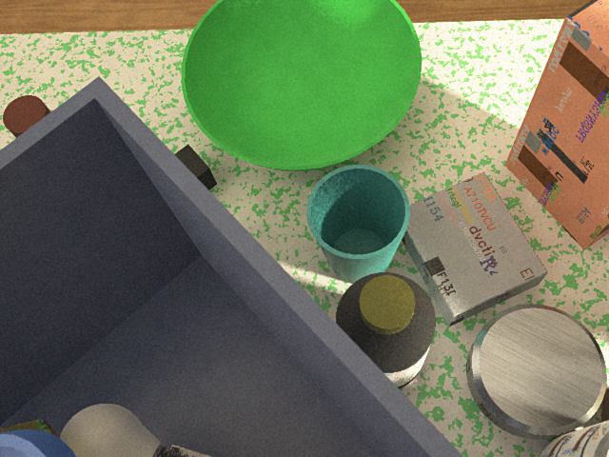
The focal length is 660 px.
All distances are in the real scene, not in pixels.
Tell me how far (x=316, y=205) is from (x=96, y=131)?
0.160m

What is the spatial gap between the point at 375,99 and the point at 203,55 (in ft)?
0.477

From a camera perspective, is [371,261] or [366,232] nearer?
[371,261]

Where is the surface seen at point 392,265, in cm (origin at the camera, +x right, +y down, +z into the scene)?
(6.6, 2.8, 49.8)

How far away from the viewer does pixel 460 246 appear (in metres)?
0.467

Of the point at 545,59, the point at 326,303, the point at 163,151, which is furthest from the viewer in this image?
the point at 545,59

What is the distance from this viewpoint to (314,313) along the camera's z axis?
0.862 ft

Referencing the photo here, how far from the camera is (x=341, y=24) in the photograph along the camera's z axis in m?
0.565

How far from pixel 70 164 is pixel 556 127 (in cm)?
29.8

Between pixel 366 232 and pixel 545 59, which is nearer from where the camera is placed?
pixel 366 232

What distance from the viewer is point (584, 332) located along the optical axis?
0.432m

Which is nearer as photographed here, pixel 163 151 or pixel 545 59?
pixel 163 151

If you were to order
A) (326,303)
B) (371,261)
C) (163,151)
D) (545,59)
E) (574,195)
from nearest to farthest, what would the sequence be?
(163,151), (371,261), (574,195), (326,303), (545,59)

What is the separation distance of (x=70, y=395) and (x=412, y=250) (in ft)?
0.882

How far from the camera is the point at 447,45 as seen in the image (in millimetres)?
568

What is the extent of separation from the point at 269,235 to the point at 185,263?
6.8 cm

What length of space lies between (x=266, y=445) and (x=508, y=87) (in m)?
0.341

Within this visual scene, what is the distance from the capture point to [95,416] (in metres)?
0.357

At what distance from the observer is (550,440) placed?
0.442 m

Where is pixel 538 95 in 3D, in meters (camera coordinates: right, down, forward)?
(0.150, -0.085, 0.426)

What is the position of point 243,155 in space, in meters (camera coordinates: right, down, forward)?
(-0.046, -0.055, 0.500)

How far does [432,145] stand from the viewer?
533mm

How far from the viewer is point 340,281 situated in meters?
0.497
